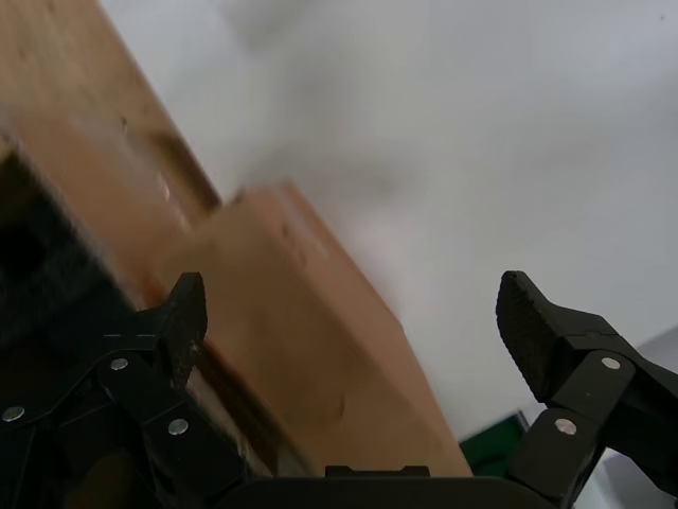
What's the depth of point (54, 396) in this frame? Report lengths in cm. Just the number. 9.4
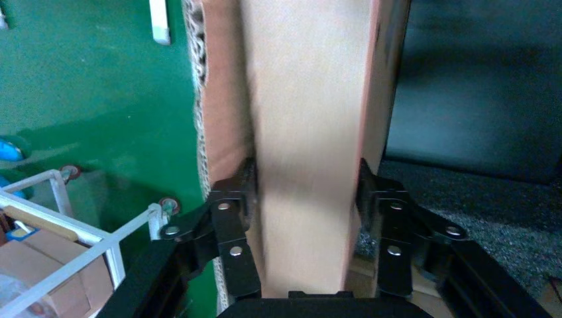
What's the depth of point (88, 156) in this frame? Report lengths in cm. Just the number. 194.7
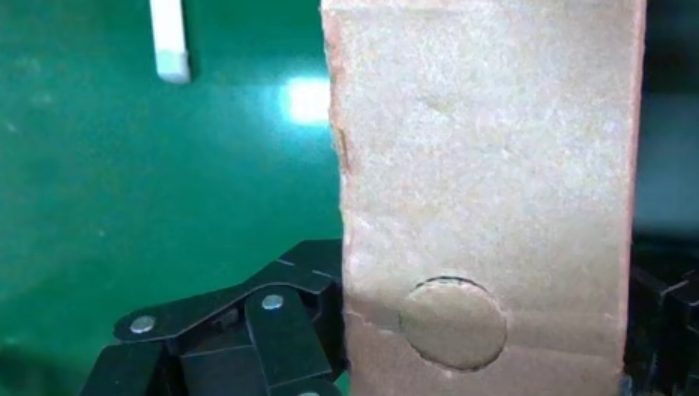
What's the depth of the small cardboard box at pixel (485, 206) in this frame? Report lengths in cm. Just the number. 11.8
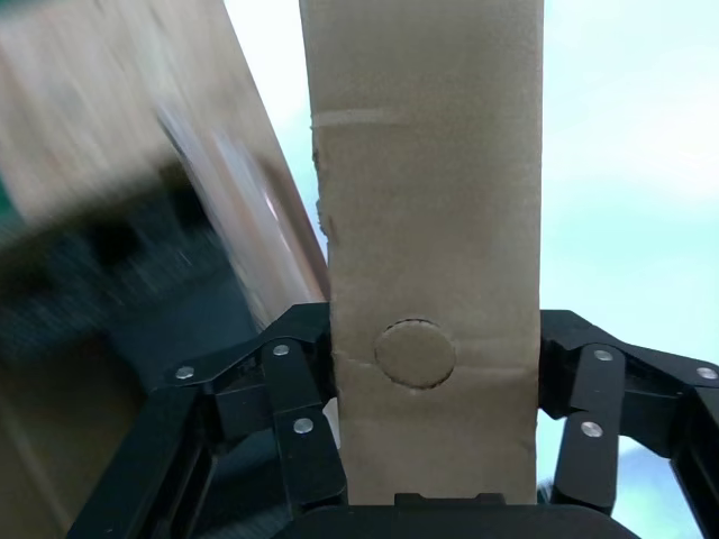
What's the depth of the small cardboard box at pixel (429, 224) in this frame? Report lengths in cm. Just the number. 11.5
